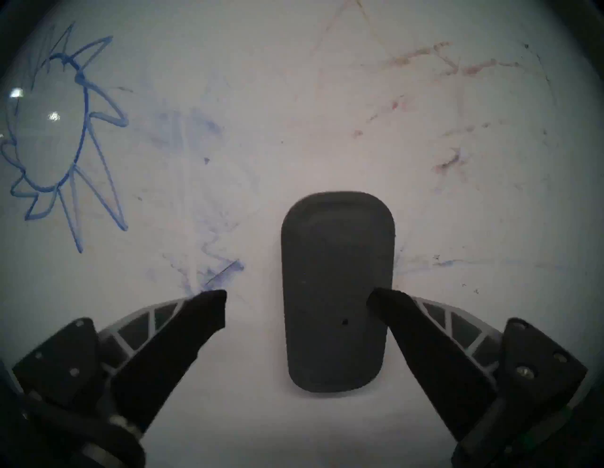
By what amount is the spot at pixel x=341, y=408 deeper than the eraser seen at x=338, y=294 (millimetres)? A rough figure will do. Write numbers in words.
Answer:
Fifty-one millimetres.
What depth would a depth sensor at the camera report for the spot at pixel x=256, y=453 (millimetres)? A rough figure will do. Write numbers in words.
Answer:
One hundred eighty-two millimetres.
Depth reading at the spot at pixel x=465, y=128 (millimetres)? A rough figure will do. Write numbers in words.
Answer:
One hundred twenty-four millimetres.
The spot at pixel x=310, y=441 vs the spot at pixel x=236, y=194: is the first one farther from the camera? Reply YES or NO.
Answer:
YES.
